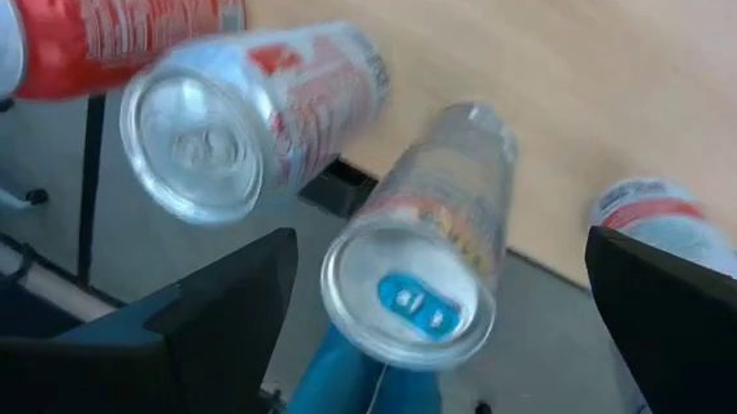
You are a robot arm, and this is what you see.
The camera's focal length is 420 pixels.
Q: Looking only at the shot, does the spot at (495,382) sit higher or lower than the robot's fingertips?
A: lower
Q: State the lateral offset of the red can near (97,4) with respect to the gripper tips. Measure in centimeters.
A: 12.6 centimeters to the left
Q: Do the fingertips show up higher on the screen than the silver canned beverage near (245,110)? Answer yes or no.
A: no
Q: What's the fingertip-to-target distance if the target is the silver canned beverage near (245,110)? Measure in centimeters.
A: 7.5 centimeters
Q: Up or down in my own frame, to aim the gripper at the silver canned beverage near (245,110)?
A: up
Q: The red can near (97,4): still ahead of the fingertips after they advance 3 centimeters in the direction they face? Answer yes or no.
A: yes
